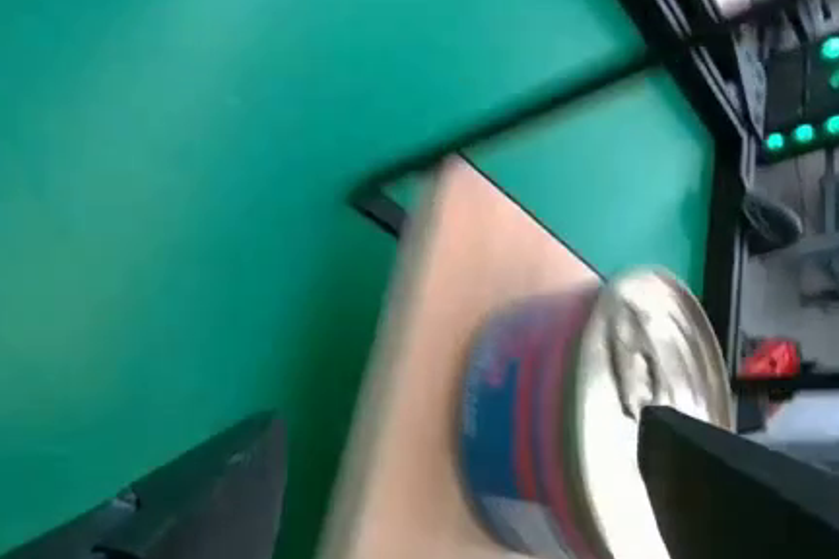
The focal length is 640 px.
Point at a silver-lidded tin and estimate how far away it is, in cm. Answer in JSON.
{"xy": [593, 352], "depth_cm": 15.4}
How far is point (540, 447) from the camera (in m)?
0.155
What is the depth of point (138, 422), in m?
0.164
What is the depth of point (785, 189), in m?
3.016
